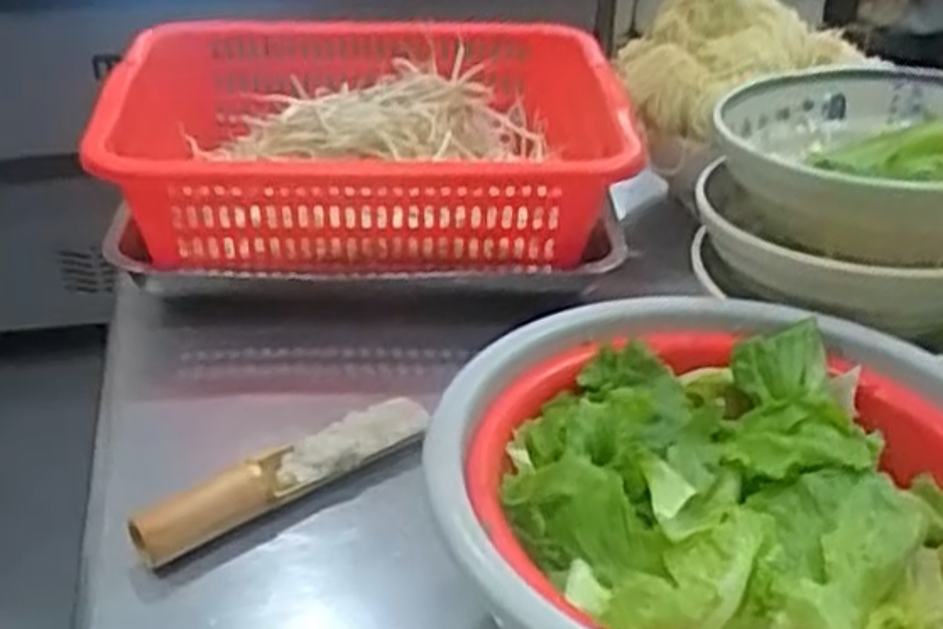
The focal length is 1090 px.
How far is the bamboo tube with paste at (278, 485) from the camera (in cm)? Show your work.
Edge pixels: (135, 547), (422, 406)
Real span: about 19.2 cm
Span in pixels = sqrt((422 - 135)^2 + (547 - 406)^2) = 320 px
Distance = focal length * real span / span in pixels = 1090 * 19.2 / 320 = 65.4 cm
